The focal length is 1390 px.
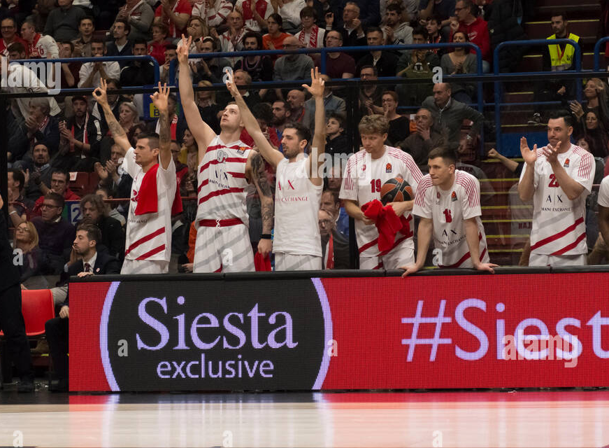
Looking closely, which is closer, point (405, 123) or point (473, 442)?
point (473, 442)

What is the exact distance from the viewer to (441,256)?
12188 mm

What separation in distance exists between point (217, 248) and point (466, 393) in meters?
2.60

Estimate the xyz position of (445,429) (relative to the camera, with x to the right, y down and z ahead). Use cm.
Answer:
(88, 128, 868)

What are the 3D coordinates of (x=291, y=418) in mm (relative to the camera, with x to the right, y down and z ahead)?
(-88, 1356, 9725)

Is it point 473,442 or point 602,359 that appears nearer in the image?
point 473,442

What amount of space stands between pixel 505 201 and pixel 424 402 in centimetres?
211

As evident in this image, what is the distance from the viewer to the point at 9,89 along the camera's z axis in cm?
1694

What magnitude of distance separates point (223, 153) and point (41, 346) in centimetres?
300

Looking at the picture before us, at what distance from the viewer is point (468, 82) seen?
12.1 m

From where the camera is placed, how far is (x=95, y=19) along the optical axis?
64.6 ft

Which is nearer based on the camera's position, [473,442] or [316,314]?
[473,442]

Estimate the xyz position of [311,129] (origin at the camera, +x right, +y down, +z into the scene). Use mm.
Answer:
(63, -857, 12535)

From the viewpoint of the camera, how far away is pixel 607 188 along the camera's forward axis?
11789 millimetres

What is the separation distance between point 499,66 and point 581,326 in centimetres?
562

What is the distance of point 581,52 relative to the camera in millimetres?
16790

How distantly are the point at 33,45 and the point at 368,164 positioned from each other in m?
8.11

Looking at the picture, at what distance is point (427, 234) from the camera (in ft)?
39.4

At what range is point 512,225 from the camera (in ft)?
39.7

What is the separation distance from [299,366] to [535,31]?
25.9 feet

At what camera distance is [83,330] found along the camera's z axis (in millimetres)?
12665
